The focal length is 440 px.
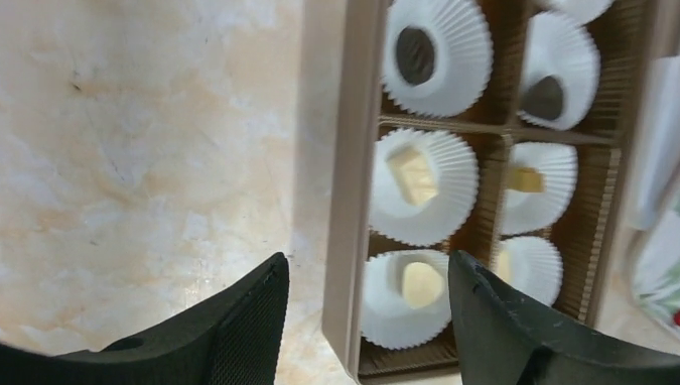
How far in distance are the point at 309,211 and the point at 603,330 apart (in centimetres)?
32.6

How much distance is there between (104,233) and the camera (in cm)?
25.0

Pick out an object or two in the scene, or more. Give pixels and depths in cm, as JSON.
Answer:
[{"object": "open brown cardboard box", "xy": [342, 184], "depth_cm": 27.1}]

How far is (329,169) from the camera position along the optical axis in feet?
0.937

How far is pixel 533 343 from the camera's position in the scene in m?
0.070

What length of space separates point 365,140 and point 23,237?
188mm

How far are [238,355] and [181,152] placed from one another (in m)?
0.188

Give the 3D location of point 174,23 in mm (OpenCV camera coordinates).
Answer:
(-89, -91, 242)

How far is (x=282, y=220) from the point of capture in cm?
28.2

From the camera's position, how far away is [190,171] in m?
0.259

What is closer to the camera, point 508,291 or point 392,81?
point 508,291

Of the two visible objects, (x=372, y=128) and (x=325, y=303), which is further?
(x=325, y=303)

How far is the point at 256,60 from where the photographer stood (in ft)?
0.849

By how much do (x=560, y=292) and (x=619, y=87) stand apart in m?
0.160

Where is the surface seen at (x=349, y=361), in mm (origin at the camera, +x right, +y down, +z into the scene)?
(6, 102, 259)

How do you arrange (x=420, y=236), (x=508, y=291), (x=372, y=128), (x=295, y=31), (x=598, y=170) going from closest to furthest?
1. (x=508, y=291)
2. (x=372, y=128)
3. (x=295, y=31)
4. (x=420, y=236)
5. (x=598, y=170)

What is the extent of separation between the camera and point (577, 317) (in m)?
0.321

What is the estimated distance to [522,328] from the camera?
7.9cm
